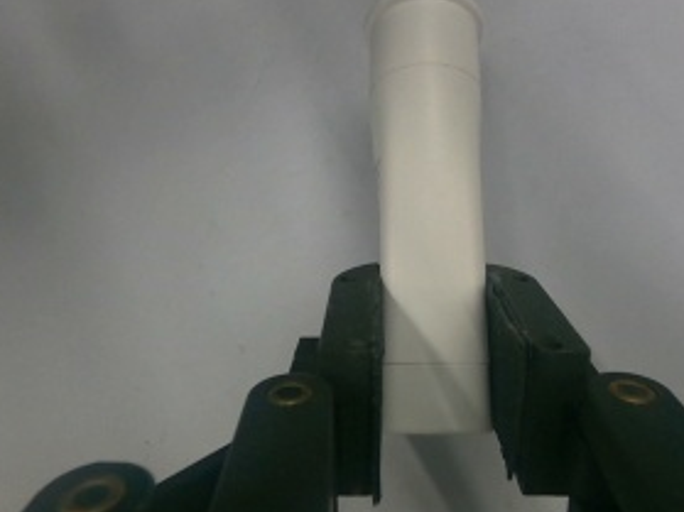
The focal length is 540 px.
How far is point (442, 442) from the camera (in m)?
0.12
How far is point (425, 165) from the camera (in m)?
0.09
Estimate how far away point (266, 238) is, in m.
0.14
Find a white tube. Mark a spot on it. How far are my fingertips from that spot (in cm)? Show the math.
Where the fingertips would meet: at (426, 309), depth: about 11.2 cm
White tube: at (425, 20), depth: about 9.1 cm
Forward = object depth - fingertip depth = 9.1 - 11.2 = -2.1 cm
Right of the fingertips: about -0.2 cm
Down from the fingertips: about -5.0 cm
Straight-line distance = sqrt(forward^2 + right^2 + down^2) = sqrt((-2.1)^2 + (-0.2)^2 + (-5.0)^2) = 5.4 cm
